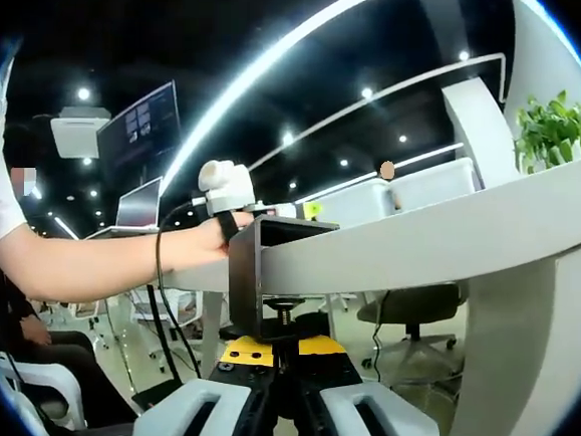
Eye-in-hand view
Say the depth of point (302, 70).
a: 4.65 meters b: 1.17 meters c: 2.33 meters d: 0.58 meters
c: 2.33 meters
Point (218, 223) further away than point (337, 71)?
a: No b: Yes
a: No
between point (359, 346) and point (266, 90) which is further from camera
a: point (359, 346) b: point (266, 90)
b: point (266, 90)
